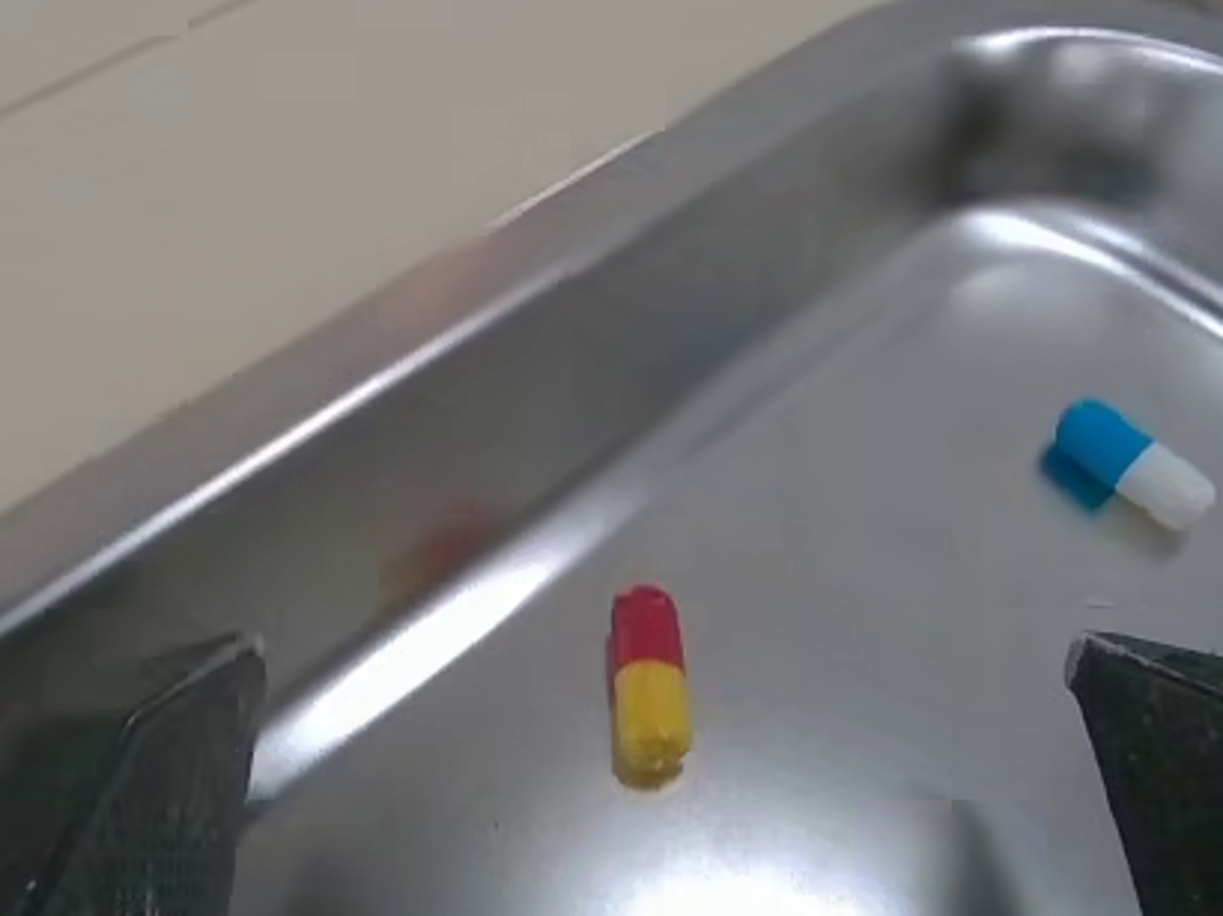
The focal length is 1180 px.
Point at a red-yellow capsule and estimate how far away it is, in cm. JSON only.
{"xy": [645, 637], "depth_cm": 12.8}
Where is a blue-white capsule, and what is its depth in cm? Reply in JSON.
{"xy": [1096, 440], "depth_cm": 14.3}
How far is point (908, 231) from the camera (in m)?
0.171
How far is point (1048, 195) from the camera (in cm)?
16.7
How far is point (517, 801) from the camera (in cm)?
12.4
